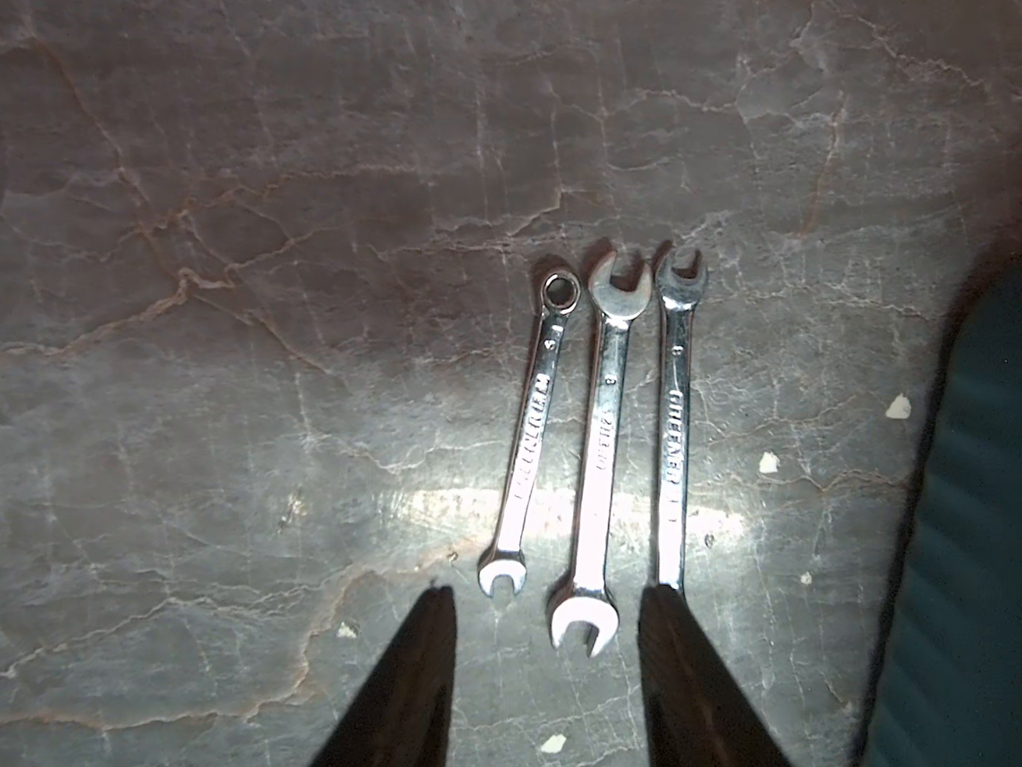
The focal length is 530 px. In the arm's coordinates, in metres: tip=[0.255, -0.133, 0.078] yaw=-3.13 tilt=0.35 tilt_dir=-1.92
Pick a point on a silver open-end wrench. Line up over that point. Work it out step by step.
Silver open-end wrench: at (680, 292)
Going straight down, the gripper lands at: (519, 453)
Gap right in the image ≈ 0.049 m
Gap up in the image ≈ 0.046 m
Image right, in the arm's axes = (cos(yaw), sin(yaw)) = (cos(-3.13), sin(-3.13)) = (-1.000, -0.012)
Image up, in the arm's axes = (-sin(yaw), cos(yaw)) = (0.012, -1.000)
Move = gap right × image right + gap up × image up = 0.049 × (-1.000, -0.012) + 0.046 × (0.012, -1.000) = (-0.048, -0.047) m
Goal = tip + move = (0.255, -0.133) + (-0.048, -0.047) = (0.207, -0.180) m
Length of the move = √((-0.048)² + (-0.047)²) = 0.067 m
Lined up before moving (within 0.02 m)? 0.067 ≥ 0.02, so no
